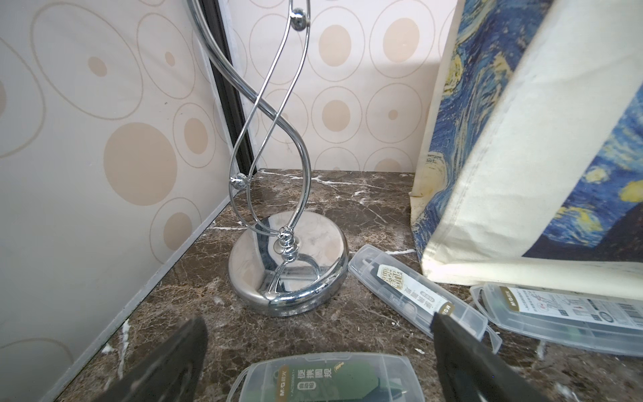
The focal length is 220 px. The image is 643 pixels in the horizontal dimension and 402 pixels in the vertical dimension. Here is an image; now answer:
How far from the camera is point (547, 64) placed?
11.8 centimetres

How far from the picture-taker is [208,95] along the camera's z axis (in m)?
0.423

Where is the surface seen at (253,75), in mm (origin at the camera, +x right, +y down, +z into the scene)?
(-131, -233, 446)

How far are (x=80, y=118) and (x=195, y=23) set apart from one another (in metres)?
0.201

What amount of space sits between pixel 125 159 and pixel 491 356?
1.229ft

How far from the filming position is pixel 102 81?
0.253 meters

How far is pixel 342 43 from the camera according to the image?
392 mm

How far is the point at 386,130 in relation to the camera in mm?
452

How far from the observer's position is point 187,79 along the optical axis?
37.3 cm

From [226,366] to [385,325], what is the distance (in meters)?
0.143

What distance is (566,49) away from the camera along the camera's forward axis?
0.370 ft

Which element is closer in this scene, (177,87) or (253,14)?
(177,87)

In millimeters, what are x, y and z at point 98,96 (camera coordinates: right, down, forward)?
(-247, -109, 251)

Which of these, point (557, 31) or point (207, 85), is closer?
point (557, 31)

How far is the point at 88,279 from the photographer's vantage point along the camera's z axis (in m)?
0.245

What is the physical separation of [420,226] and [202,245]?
29.5 cm

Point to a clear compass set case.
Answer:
[327, 377]
